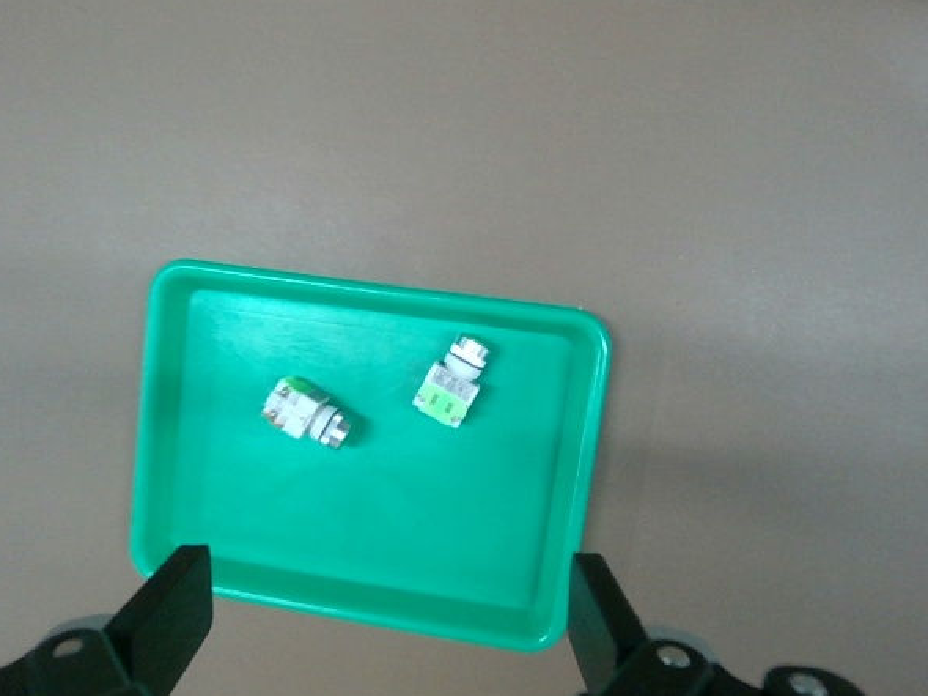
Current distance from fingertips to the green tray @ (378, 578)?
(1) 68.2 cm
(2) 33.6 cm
(2)
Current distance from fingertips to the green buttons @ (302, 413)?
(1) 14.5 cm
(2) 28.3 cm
(2)
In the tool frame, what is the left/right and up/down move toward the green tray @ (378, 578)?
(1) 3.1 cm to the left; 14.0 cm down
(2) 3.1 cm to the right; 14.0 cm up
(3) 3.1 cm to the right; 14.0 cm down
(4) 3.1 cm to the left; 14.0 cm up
(1)
